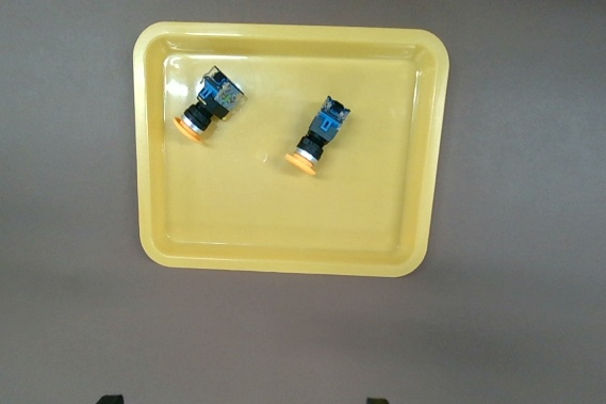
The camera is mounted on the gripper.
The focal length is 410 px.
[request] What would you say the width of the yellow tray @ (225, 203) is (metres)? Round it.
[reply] Close to 0.34 m.
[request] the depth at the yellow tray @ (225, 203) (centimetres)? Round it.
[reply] Its depth is about 50 cm.
